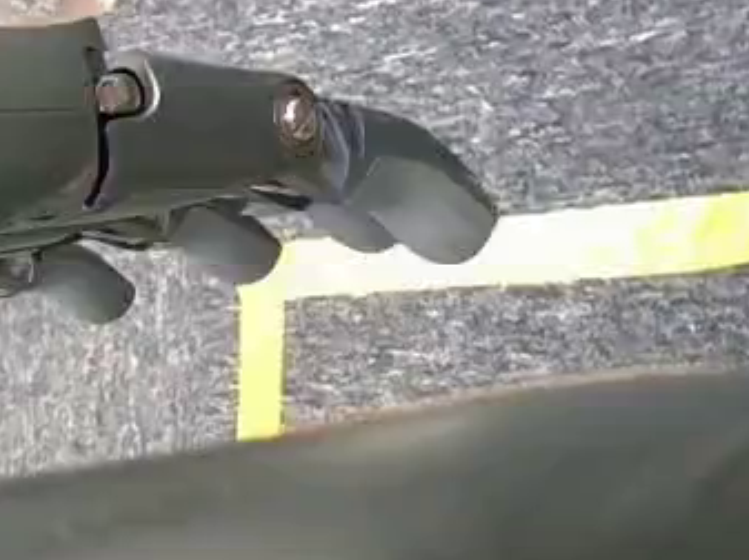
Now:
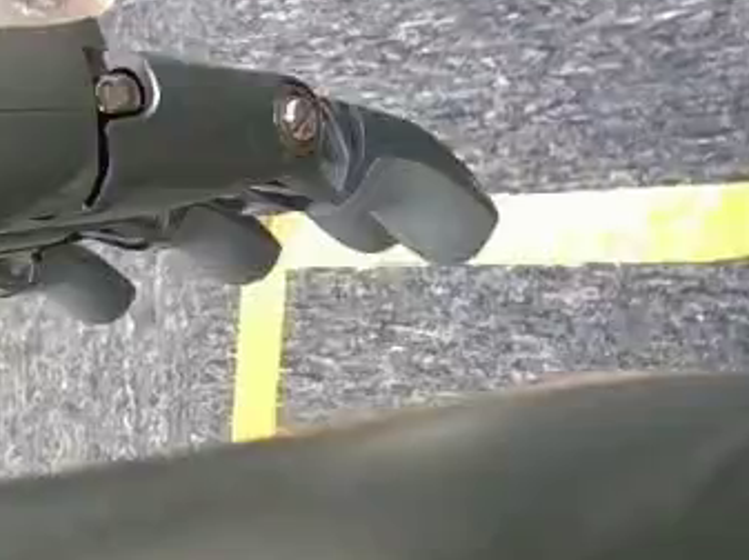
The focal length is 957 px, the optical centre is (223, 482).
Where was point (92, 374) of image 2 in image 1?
[97, 412]
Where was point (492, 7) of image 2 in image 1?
[473, 37]
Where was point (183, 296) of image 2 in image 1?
[184, 331]
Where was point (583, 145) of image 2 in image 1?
[567, 165]
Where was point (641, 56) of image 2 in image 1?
[620, 77]
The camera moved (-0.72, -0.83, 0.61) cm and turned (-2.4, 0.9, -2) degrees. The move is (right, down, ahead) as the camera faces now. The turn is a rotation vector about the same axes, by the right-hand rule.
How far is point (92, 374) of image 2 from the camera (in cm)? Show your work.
Match in image 1: (97, 412)
Lens distortion: small
With the camera's turn undone = (97, 412) rotated by (2.4, -0.9, 2) degrees = (84, 367)
Parallax in x = 84 − 92 = -8 px, too small to triangulate
Depth ≈ 84.7 cm
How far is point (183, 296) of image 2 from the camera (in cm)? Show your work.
Match in image 1: (184, 331)
Lens distortion: small
With the camera's turn undone = (184, 331) rotated by (2.4, -0.9, 2) degrees = (175, 288)
Parallax in x = 175 − 183 = -8 px, too small to triangulate
Depth ≈ 76.8 cm
